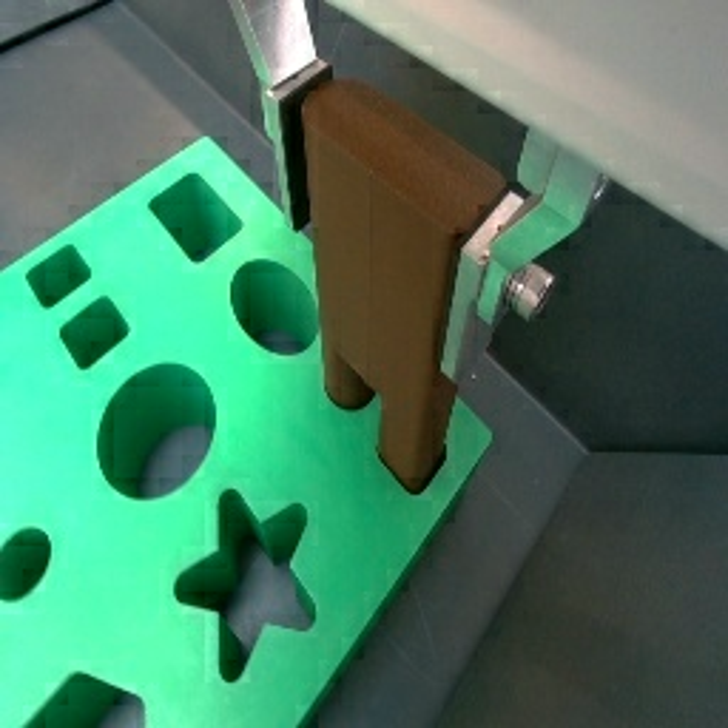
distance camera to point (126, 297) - 23.5 cm.
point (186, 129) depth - 37.0 cm.
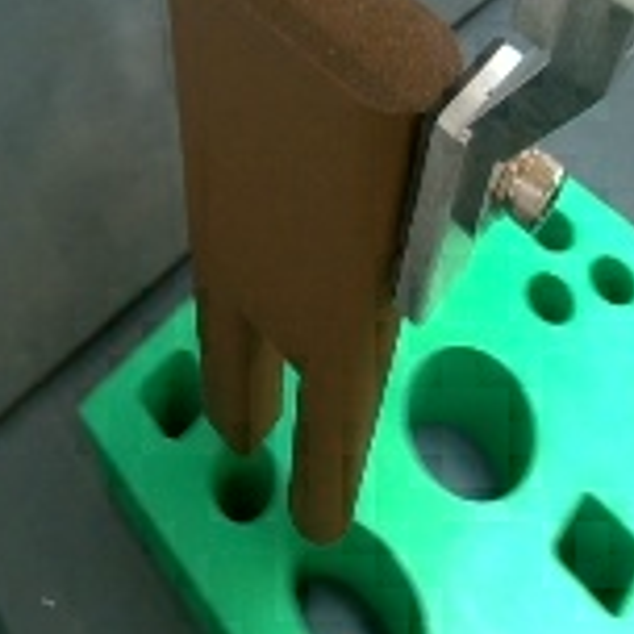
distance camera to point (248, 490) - 26.9 cm.
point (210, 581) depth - 23.0 cm.
